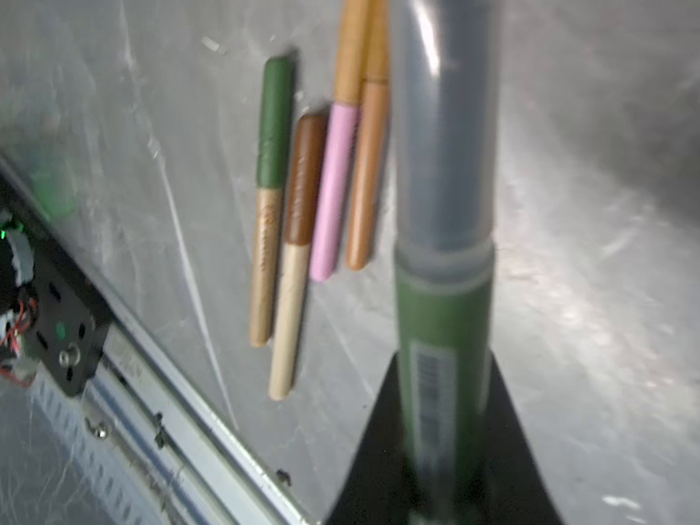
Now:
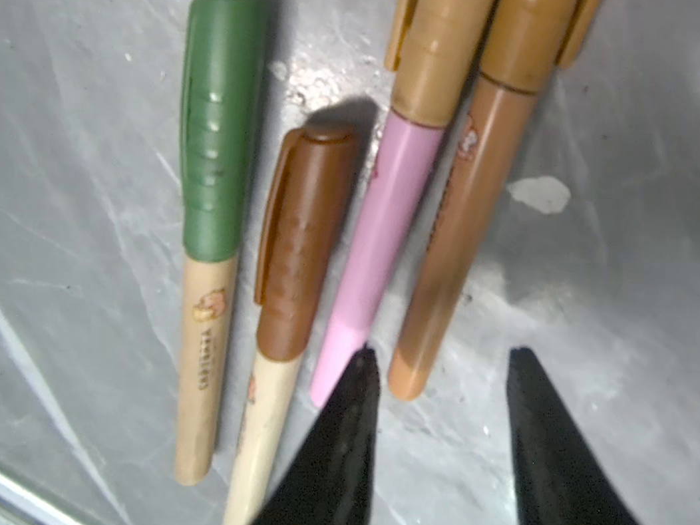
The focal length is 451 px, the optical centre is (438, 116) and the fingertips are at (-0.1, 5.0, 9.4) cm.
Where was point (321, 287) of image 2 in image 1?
[314, 199]
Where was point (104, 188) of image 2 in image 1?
[231, 167]
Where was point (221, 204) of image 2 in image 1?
[272, 155]
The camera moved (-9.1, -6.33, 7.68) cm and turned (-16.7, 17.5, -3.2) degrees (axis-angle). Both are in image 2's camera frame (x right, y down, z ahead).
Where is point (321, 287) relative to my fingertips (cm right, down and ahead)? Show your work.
In image 1: (314, 199)
Lens distortion: small
With the camera's turn undone = (314, 199) rotated by (16.7, -17.5, 3.2) degrees = (146, 55)
Parallax in y = 55 - 287 = -232 px
Pixels from centre = 55 - 116 = -61 px
Depth = (focal length × move down - pixels from centre × move ahead) / parallax = (451 × (-6.33) - (-61) × 7.68) / (-232) = (-2854.83 - (-468.48)) / (-232) = -2386.35 / (-232) = 10.3 cm
Right of the camera ≈ -2.7 cm
Down from the camera ≈ 3.7 cm
From the fingertips = (right, down, depth) - fingertips = (-2.7, 3.7, 10.3) - (-0.1, 5.0, 9.4) = (-2.6, -1.3, 0.9) cm
Between the fingers? maybe
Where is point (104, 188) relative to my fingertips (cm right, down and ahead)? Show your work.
In image 1: (231, 167)
Lens distortion: small
With the camera's turn undone = (231, 167) rotated by (16.7, -17.5, 3.2) degrees = (25, 11)
Parallax in y = 11 - 188 = -177 px
Pixels from centre = 11 - 116 = -105 px
Depth = (focal length × move down - pixels from centre × move ahead) / parallax = (451 × (-6.33) - (-105) × 7.68) / (-177) = (-2854.83 - (-806.4)) / (-177) = -2048.43 / (-177) = 11.6 cm
Right of the camera ≈ -8.8 cm
Down from the camera ≈ 1.8 cm
From the fingertips = (right, down, depth) - fingertips = (-8.8, 1.8, 11.6) - (-0.1, 5.0, 9.4) = (-8.7, -3.2, 2.2) cm
Between the fingers? no
